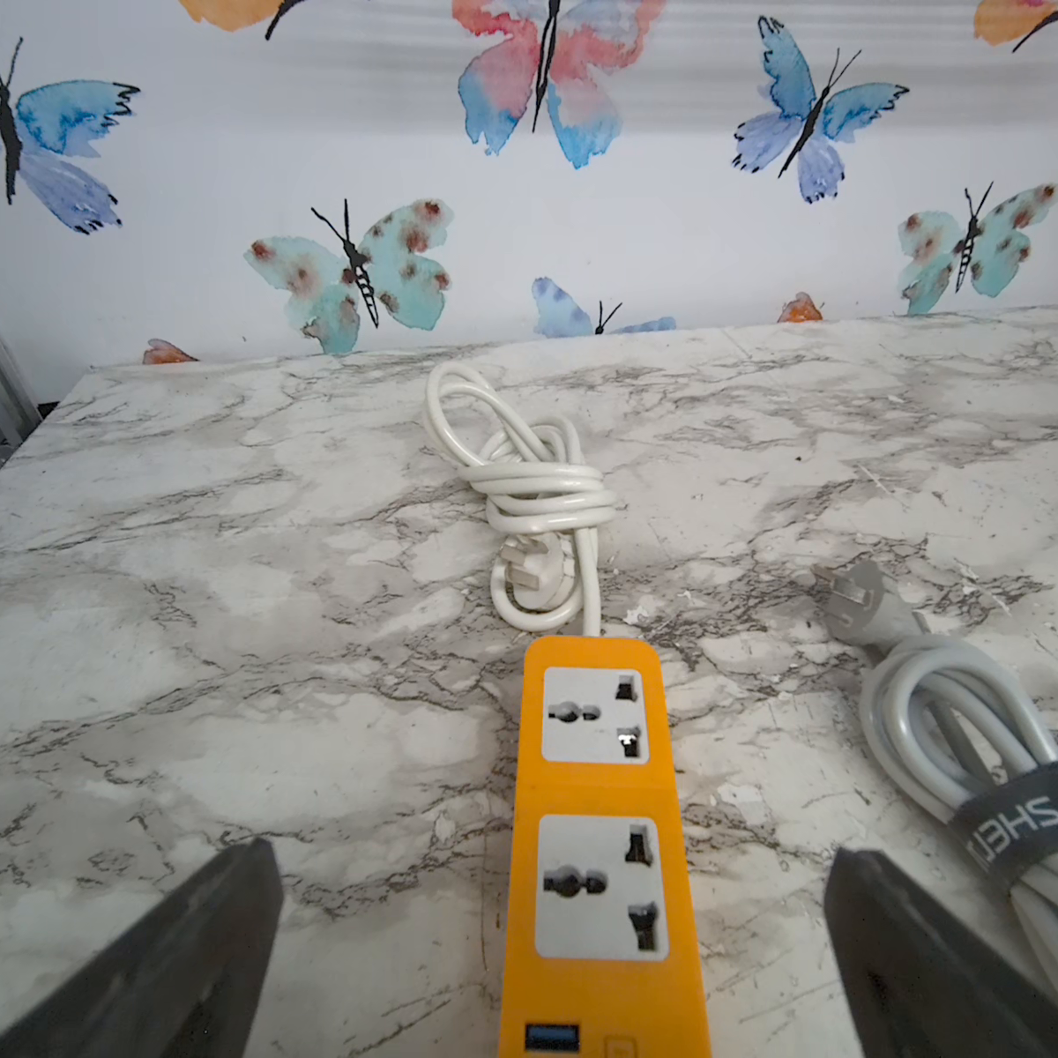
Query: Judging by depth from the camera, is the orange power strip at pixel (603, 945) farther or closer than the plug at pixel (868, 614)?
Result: closer
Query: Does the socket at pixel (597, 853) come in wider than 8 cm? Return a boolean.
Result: False
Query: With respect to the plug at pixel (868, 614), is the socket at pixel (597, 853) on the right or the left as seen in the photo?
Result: left
